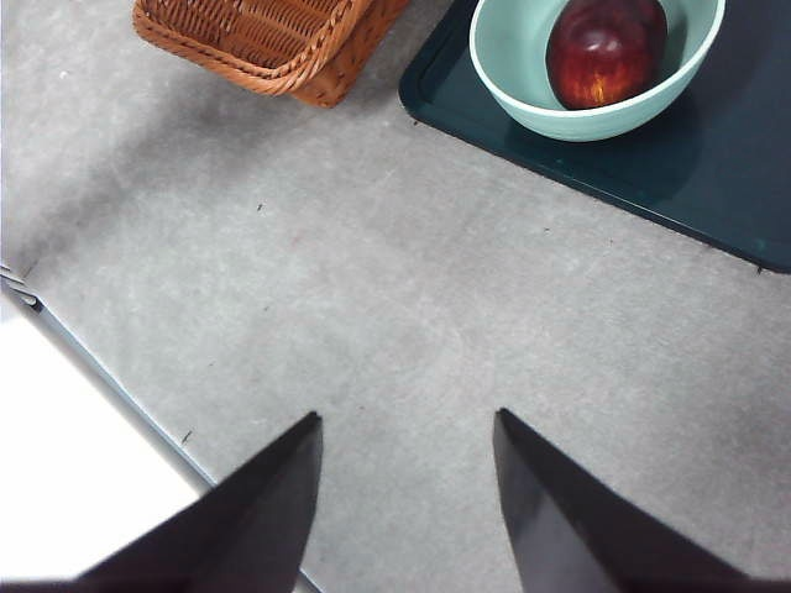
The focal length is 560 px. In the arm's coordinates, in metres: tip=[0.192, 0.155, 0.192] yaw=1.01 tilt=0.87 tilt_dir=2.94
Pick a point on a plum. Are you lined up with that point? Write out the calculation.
Plum: pixel (604, 50)
Going straight down, the gripper lands at: (538, 494)
Offset right in the picture: about 0.060 m
Offset up in the picture: about 0.197 m
Picture right, in the arm's axes = (cos(yaw), sin(yaw)) = (cos(1.01), sin(1.01)) = (0.532, 0.847)
Picture up, in the arm's axes = (-sin(yaw), cos(yaw)) = (-0.847, 0.532)
Move = offset right * picture right + offset up * picture up = 0.060 * (0.532, 0.847) + 0.197 * (-0.847, 0.532) = (-0.135, 0.156) m
Goal = tip + move = (0.192, 0.155) + (-0.135, 0.156) = (0.057, 0.311) m
Length of the move = sqrt((-0.135)^2 + 0.156^2) = 0.206 m
Lined up (within 0.02 m)? 0.206 >= 0.02, so no
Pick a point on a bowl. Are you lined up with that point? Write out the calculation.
Bowl: pixel (519, 62)
Going straight down, the gripper lands at: (538, 494)
Offset right in the picture: about 0.017 m, after correcting for the viewing angle (in raw pixels, the point is left of the landing spot)
Offset up in the picture: about 0.235 m
Picture right, in the arm's axes = (cos(yaw), sin(yaw)) = (cos(1.01), sin(1.01)) = (0.532, 0.847)
Picture up, in the arm's axes = (-sin(yaw), cos(yaw)) = (-0.847, 0.532)
Move = offset right * picture right + offset up * picture up = 0.017 * (0.532, 0.847) + 0.235 * (-0.847, 0.532) = (-0.190, 0.139) m
Goal = tip + move = (0.192, 0.155) + (-0.190, 0.139) = (0.002, 0.294) m
Length of the move = sqrt((-0.190)^2 + 0.139^2) = 0.235 m
Lined up (within 0.02 m)? 0.235 >= 0.02, so no
